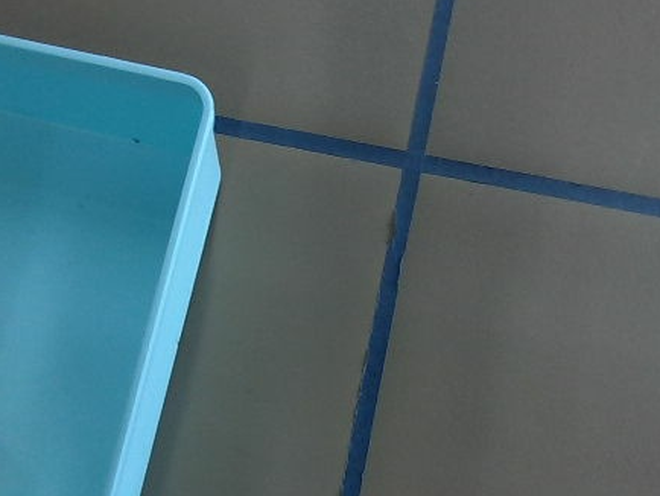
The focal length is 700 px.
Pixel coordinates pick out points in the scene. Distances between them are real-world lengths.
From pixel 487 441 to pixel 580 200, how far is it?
0.14 metres

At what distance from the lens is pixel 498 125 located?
39.7 centimetres

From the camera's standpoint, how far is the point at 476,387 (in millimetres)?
380

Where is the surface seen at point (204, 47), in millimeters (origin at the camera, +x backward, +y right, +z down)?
(-400, -72, -114)

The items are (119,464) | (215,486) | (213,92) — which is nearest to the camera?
(119,464)

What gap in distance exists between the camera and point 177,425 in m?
0.38

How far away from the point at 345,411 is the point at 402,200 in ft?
0.39

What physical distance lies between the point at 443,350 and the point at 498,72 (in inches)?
6.30

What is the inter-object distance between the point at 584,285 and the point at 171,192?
0.23 m

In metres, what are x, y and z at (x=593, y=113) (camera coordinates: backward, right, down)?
(-0.399, 0.148, -0.076)

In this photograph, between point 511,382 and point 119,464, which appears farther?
point 511,382

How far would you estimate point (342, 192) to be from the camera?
39.2cm

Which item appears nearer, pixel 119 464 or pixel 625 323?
pixel 119 464

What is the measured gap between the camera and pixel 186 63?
39.9 cm

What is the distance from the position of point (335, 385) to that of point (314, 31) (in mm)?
200

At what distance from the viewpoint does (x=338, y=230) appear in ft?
1.28

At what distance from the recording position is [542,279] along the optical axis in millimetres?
388

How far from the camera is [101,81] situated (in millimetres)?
306

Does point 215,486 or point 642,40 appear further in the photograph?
point 642,40

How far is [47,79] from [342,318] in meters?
0.19

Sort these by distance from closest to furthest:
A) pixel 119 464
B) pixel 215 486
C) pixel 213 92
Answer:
pixel 119 464, pixel 215 486, pixel 213 92

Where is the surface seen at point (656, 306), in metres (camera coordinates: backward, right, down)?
(-0.387, 0.178, 0.032)

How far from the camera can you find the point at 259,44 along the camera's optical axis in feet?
1.31
